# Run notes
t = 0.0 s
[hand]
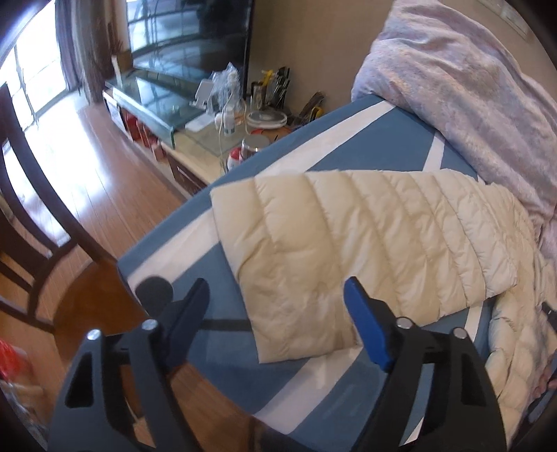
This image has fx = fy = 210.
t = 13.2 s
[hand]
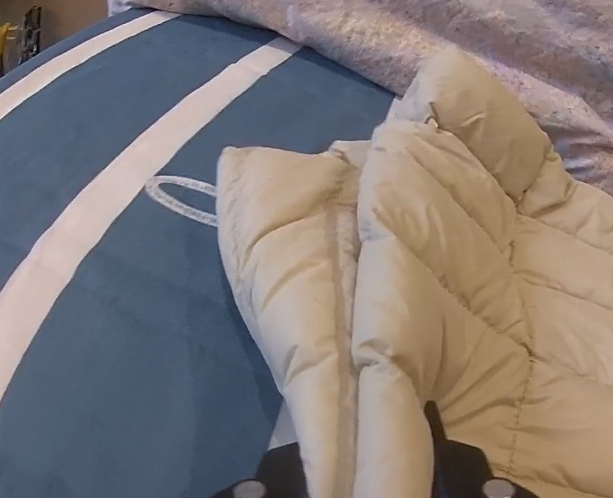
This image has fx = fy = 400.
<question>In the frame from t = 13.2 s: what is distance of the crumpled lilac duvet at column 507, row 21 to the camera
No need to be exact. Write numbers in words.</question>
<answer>thirty centimetres</answer>
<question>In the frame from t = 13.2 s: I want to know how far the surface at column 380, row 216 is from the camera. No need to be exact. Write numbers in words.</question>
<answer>thirteen centimetres</answer>
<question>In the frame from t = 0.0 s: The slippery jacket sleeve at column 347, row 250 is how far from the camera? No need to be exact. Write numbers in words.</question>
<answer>fourteen centimetres</answer>
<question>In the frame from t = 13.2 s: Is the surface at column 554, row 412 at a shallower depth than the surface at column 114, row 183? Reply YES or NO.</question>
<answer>YES</answer>
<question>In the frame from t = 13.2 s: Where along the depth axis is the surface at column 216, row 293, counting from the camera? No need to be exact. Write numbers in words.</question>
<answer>seventeen centimetres</answer>
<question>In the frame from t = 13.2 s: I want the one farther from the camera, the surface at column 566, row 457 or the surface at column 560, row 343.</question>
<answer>the surface at column 560, row 343</answer>
